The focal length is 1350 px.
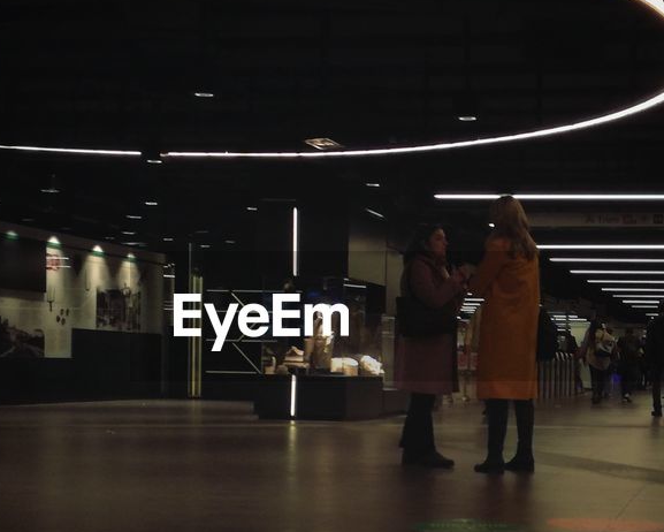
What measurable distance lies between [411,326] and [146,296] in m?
25.6

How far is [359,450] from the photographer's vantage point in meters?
12.2

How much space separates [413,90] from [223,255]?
36.0ft

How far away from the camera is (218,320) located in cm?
2101

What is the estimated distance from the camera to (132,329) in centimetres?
3379

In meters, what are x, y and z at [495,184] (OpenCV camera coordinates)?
(2.81, -1.39, 23.31)

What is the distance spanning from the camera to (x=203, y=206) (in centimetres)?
2868

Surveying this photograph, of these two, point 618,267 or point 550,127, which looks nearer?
point 550,127

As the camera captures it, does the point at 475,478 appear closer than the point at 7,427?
Yes

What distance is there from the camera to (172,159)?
19.4m

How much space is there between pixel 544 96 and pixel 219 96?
4617 millimetres

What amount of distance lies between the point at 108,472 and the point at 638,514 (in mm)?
4033

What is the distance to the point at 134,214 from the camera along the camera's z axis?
2864 centimetres

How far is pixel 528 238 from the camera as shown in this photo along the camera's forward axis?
378 inches

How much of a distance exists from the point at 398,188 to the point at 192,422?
6.06 m

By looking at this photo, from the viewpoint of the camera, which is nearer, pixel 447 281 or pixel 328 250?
pixel 447 281

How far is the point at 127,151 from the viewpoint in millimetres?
18312

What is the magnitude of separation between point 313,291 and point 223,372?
31.3ft

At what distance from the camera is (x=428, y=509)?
7.25 m

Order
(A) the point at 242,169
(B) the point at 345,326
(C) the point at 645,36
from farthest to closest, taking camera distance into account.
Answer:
1. (A) the point at 242,169
2. (B) the point at 345,326
3. (C) the point at 645,36

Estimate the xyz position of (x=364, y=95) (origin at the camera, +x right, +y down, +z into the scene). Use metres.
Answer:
(0.42, -2.21, 17.67)

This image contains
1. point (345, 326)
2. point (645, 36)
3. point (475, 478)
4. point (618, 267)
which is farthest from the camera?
point (618, 267)

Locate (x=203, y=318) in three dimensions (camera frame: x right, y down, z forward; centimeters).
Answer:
(-203, 83, 2134)
